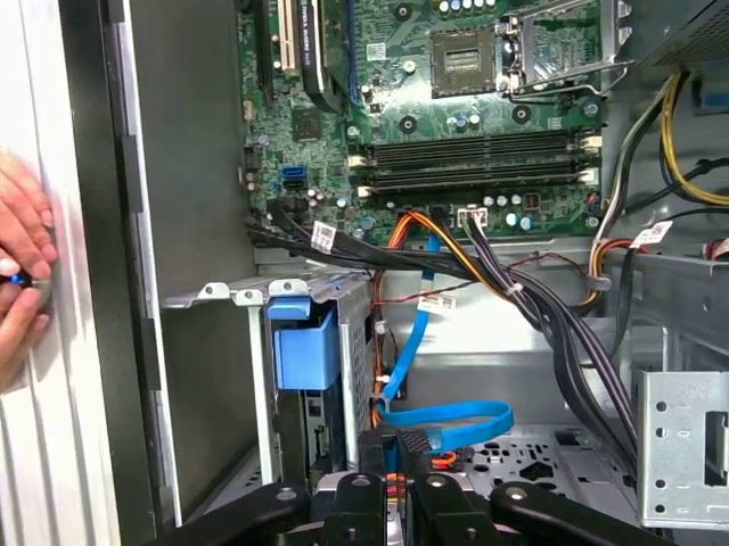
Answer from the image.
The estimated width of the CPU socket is 40 millimetres.
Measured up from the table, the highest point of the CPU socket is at 20 millimetres.
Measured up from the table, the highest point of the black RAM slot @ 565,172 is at 51 millimetres.
